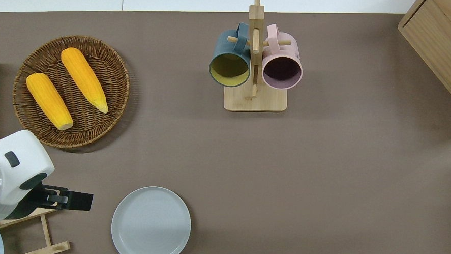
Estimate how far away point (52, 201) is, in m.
0.518
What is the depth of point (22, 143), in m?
0.436
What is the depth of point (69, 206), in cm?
51.8
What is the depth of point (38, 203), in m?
0.495
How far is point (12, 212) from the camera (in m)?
0.456
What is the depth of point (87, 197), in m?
0.562
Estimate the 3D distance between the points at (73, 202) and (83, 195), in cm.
2.3
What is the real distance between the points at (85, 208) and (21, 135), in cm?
16.0
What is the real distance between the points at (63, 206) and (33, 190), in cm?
4.7
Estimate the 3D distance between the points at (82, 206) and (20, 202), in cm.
9.7
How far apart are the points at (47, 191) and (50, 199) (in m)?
0.013
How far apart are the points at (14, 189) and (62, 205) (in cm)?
9.9
